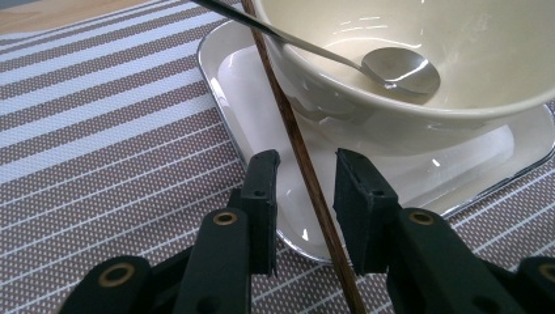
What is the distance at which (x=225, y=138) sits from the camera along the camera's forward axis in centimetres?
15.4

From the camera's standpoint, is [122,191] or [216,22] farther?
[216,22]

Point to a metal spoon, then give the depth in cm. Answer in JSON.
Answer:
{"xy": [398, 68], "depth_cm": 15.3}

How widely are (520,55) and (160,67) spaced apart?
18.5 centimetres

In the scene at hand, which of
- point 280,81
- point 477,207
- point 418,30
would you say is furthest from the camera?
point 418,30

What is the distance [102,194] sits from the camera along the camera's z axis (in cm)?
14.0

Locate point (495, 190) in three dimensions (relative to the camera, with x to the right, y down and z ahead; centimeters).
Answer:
(10.7, 1.7, 13.9)

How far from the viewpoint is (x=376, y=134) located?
3.88 inches

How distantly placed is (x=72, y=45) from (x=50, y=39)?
21 millimetres

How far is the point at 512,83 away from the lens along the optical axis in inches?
4.51

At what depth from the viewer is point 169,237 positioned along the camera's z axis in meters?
0.130

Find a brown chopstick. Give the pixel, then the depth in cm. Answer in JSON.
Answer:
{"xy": [313, 189], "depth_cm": 10.4}

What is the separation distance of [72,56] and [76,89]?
0.096 ft

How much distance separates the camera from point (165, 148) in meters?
0.151

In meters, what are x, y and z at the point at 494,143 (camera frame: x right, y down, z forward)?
(0.114, -0.007, 0.149)

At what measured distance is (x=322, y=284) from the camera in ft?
0.396

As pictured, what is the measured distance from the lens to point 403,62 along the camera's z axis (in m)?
0.155

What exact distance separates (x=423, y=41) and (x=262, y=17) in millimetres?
109

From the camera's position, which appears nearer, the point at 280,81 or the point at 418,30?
the point at 280,81
